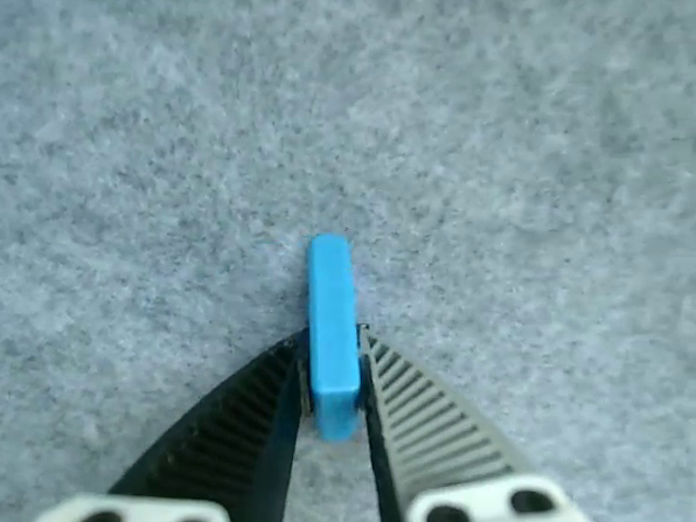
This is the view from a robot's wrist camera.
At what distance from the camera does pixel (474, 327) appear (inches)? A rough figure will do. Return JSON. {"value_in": 4}
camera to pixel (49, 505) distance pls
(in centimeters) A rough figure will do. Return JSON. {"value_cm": 12}
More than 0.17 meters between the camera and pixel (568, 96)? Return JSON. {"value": false}
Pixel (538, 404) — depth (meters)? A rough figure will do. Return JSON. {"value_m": 0.11}
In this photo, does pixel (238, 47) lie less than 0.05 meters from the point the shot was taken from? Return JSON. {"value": false}
